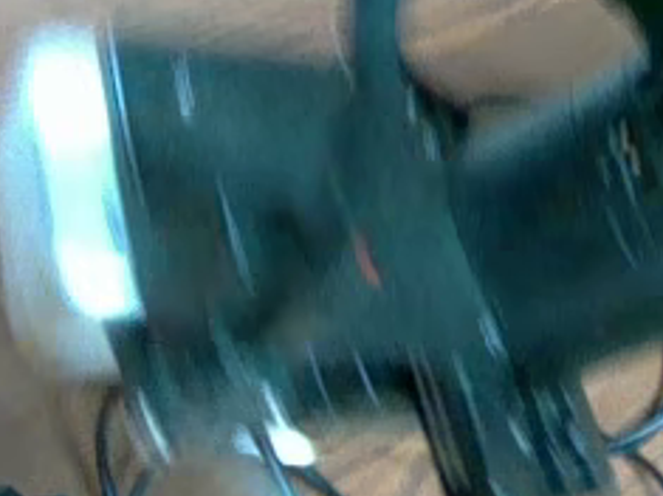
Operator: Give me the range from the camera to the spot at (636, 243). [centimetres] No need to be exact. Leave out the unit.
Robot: 16
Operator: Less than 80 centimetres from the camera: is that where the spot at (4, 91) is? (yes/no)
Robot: Yes.
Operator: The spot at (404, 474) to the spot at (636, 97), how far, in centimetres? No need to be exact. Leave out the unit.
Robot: 29
